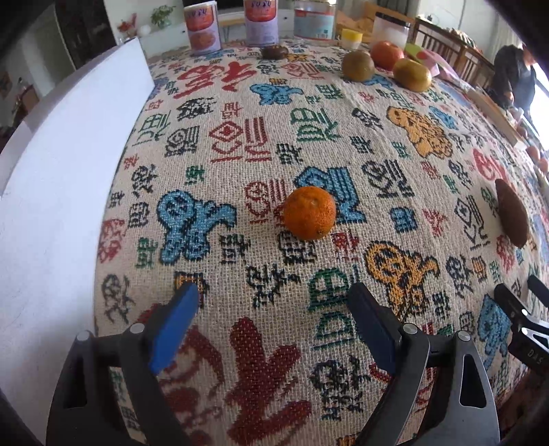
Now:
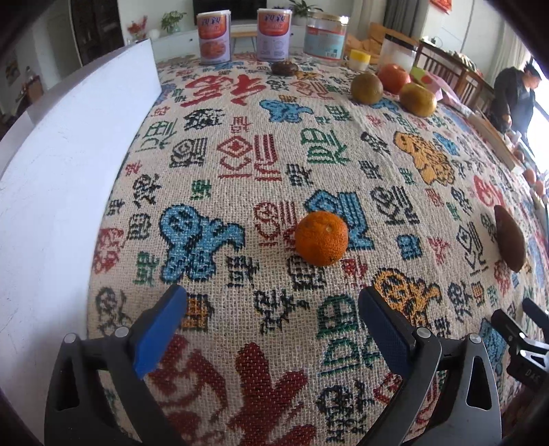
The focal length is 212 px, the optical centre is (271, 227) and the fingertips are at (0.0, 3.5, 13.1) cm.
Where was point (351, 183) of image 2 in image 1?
[341, 159]
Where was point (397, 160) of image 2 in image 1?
[390, 134]
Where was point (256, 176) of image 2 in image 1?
[246, 158]
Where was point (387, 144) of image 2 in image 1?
[380, 119]
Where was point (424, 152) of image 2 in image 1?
[420, 125]
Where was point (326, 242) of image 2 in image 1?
[312, 216]
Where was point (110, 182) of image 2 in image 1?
[110, 177]
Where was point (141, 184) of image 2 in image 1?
[139, 175]
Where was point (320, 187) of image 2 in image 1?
[310, 164]
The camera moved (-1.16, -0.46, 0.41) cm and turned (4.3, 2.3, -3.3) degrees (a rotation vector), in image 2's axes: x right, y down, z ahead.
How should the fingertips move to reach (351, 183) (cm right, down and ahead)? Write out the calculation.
In image 1: (341, 159)
Lens distortion: small
With the camera's turn undone = (341, 159) rotated by (-4.3, -2.3, 3.3) degrees = (334, 181)
Disparity in x = 334 - 351 = -17 px
Pixels from centre = 334 - 271 = 63 px
Depth = (focal length * move right - pixels from centre * move ahead) / disparity = (212 * (-1.16) - 63 * 0.41) / (-17) = (-245.92 - 25.83) / (-17) = -271.75 / (-17) = 16.0 cm
Right of the camera ≈ 6.4 cm
Down from the camera ≈ -3.5 cm
Offset = (right, down, depth) - fingertips = (6.4, -3.5, 16.0) - (0.0, 3.5, 13.1) = (6.4, -7.0, 2.9) cm
Between the fingers? no
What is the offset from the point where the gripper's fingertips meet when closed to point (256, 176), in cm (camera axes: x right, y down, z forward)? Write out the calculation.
In image 1: (246, 158)
Lens distortion: small
With the camera's turn undone = (246, 158) rotated by (-4.3, -2.3, 3.3) degrees = (241, 173)
Disparity in x = 241 - 256 = -15 px
Pixels from centre = 241 - 271 = -30 px
Depth = (focal length * move right - pixels from centre * move ahead) / disparity = (212 * (-1.16) - (-30) * 0.41) / (-15) = (-245.92 - (-12.3)) / (-15) = -233.62 / (-15) = 15.6 cm
Right of the camera = (x - centre x) * depth / focal length = (256 - 271) * 15.6 / 212 = -1.1 cm
Down from the camera = (y - centre y) * depth / focal length = (176 - 227) * 15.6 / 212 = -3.8 cm
Offset = (right, down, depth) - fingertips = (-1.1, -3.8, 15.6) - (0.0, 3.5, 13.1) = (-1.1, -7.3, 2.5) cm
Between the fingers? no
